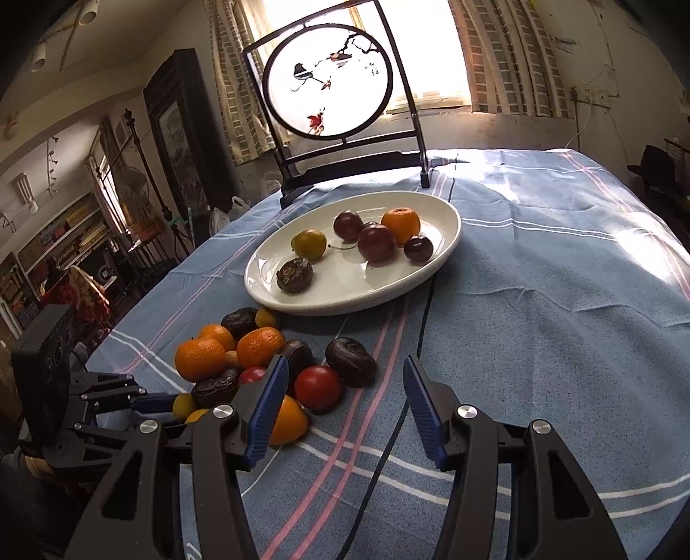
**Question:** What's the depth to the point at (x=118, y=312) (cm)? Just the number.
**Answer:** 245.4

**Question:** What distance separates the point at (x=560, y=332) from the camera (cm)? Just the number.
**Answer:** 14.5

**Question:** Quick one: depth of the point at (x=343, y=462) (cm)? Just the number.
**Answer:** 13.1

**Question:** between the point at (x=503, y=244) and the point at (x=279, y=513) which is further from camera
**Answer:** point at (x=503, y=244)

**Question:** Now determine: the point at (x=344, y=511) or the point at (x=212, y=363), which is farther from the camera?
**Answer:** point at (x=212, y=363)

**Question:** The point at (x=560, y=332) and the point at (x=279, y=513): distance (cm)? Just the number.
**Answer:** 21.9

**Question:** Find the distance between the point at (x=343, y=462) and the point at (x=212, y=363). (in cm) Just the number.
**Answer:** 11.8

